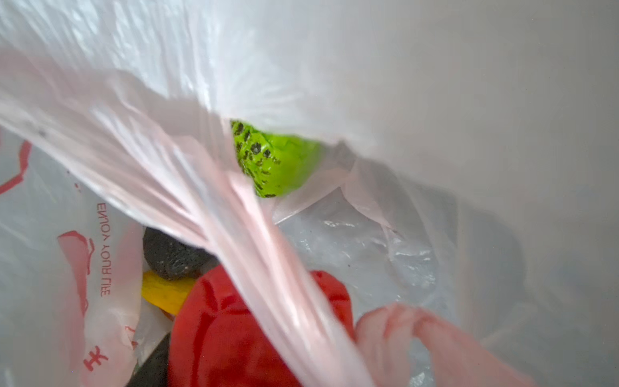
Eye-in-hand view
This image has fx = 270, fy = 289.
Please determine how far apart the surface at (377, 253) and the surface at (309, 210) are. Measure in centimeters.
6.1 centimeters.
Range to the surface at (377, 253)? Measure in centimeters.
21.7 centimeters.
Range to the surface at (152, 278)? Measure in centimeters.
20.1 centimeters.
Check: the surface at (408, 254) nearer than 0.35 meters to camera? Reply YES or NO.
YES.
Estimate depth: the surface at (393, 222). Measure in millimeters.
219 millimeters.
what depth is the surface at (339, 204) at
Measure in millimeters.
222 millimeters.
